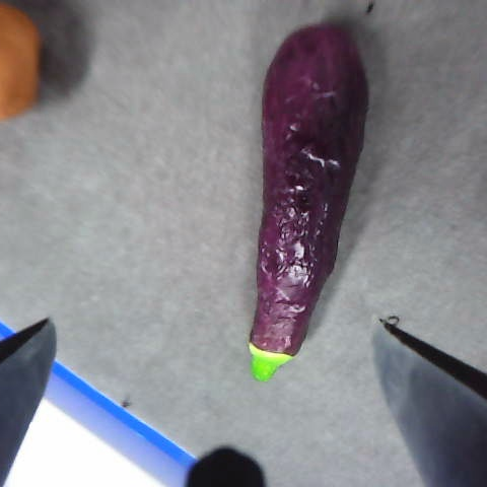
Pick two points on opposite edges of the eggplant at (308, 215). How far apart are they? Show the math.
Actual size ~ 14.0 cm
Edges: (301, 343), (319, 25)
Size in pixels = sqrt((319 - 301)**2 + (343 - 25)**2) = 319 px
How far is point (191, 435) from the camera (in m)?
0.281
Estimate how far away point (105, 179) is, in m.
0.251
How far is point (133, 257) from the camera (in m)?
0.259
